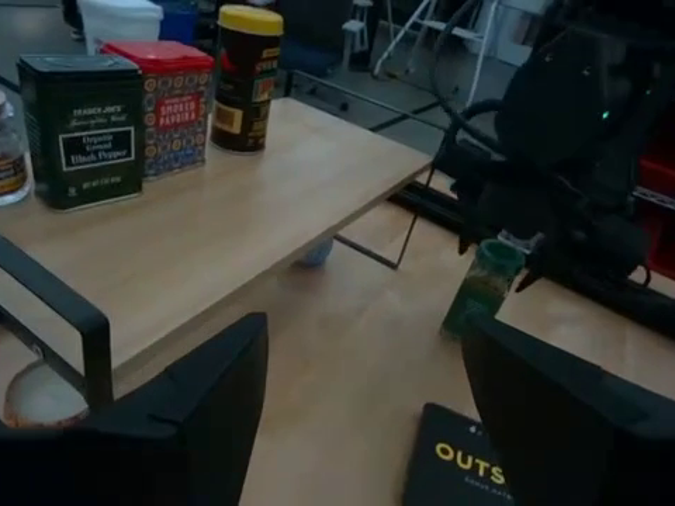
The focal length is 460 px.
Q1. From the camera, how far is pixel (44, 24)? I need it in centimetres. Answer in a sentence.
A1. From where the picture was taken, pixel (44, 24) is about 364.4 cm away.

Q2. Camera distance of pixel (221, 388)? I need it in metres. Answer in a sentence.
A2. Pixel (221, 388) is at a depth of 0.072 m.

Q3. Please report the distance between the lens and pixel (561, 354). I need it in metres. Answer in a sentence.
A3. Pixel (561, 354) has a depth from the camera of 0.082 m.

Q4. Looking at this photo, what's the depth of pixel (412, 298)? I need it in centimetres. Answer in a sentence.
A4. Seen from the camera, pixel (412, 298) lies at a depth of 52.7 cm.

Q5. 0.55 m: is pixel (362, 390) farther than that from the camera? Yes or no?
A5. No.

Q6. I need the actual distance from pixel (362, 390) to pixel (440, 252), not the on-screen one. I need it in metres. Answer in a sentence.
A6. Measured point to point, pixel (362, 390) and pixel (440, 252) are 0.285 m apart.

